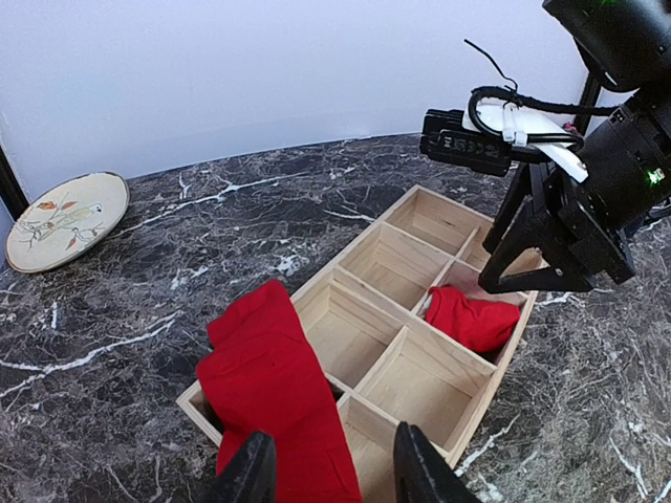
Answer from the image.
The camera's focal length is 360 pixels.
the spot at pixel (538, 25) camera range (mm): 509
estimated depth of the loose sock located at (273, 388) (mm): 211
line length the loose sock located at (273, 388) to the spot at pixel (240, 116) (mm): 426
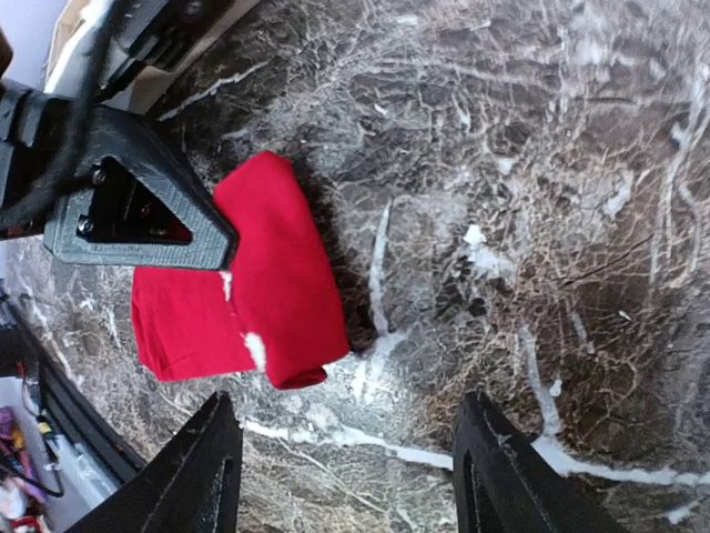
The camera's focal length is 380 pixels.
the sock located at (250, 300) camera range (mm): 123
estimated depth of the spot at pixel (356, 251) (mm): 135
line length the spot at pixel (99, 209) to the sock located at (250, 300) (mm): 77
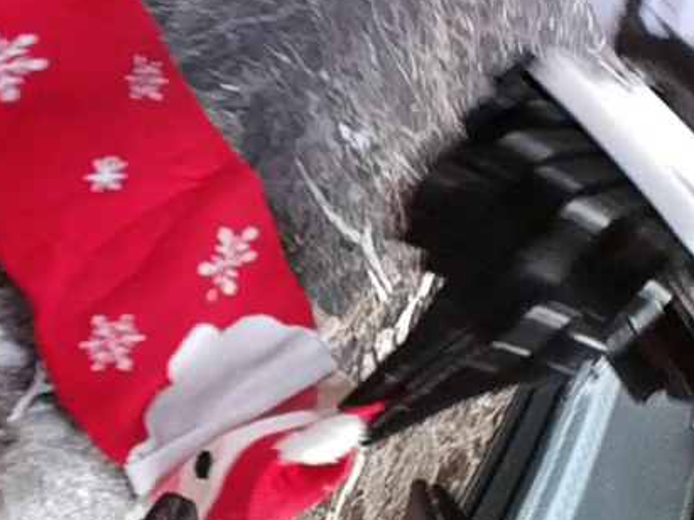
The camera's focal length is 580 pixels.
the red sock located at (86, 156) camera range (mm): 143
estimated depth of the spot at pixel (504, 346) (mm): 134
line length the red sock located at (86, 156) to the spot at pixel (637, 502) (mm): 533
